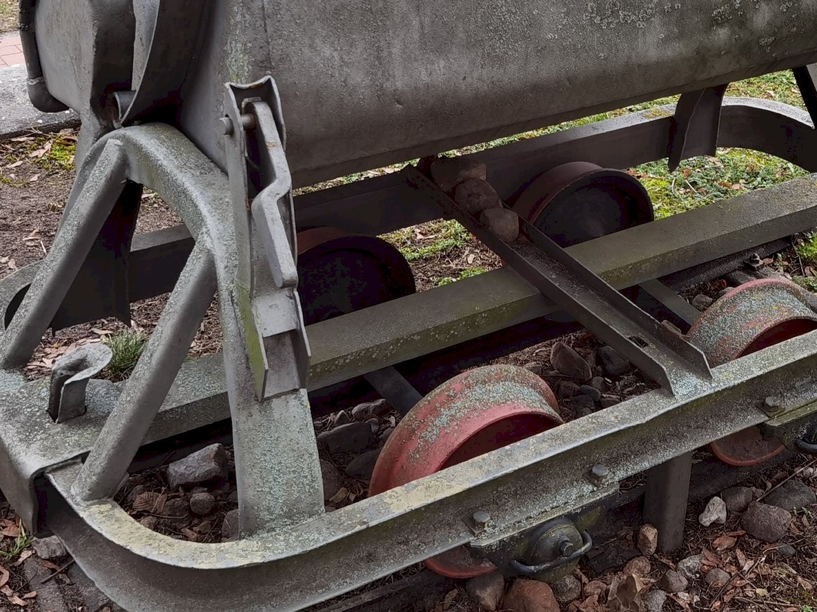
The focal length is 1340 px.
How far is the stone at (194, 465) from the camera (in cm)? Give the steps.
Endpoints: (166, 476), (229, 458)
True size: about 16.8 cm
Apparent size = sqrt((229 - 166)^2 + (476 - 458)^2) = 66 px
Depth = focal length * true size / apparent size = 1340 * 16.8 / 66 = 341.1 cm
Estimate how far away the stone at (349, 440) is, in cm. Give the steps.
Endpoints: (319, 453), (374, 431)
True size: about 15.6 cm
Apparent size = sqrt((374 - 319)^2 + (453 - 431)^2) = 59 px
Depth = focal length * true size / apparent size = 1340 * 15.6 / 59 = 354.3 cm
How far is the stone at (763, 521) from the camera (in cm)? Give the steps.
Endpoints: (741, 515), (789, 529)
True size: about 12.4 cm
Apparent size = sqrt((789 - 741)^2 + (529 - 515)^2) = 50 px
Depth = focal length * true size / apparent size = 1340 * 12.4 / 50 = 332.3 cm
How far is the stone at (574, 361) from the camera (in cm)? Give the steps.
Endpoints: (550, 351), (591, 376)
True size: about 13.8 cm
Apparent size = sqrt((591 - 550)^2 + (376 - 351)^2) = 48 px
Depth = focal length * true size / apparent size = 1340 * 13.8 / 48 = 385.2 cm
